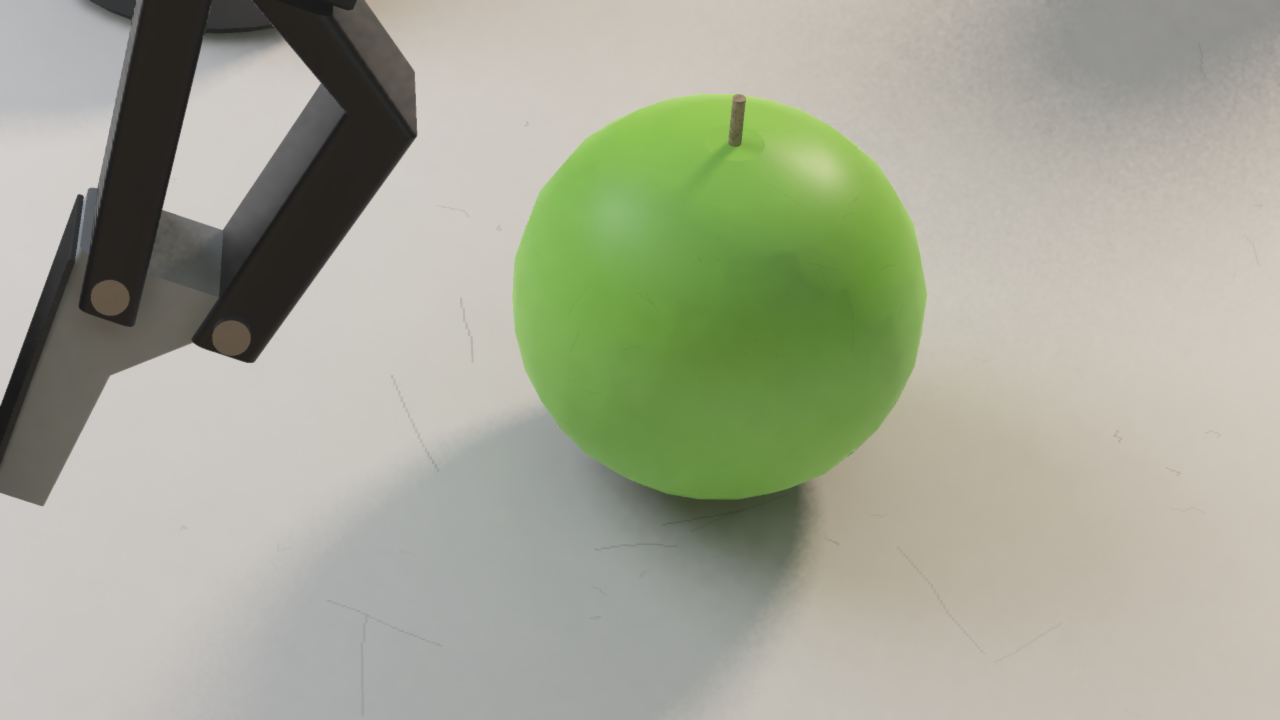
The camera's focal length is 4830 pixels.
[request] Estimate depth: point x=316, y=215.
[reply] 565 mm
[request] Estimate depth: point x=845, y=384.
[reply] 888 mm
[request] Estimate depth: point x=371, y=160.
[reply] 563 mm
[request] Estimate depth: point x=610, y=507.
[reply] 921 mm
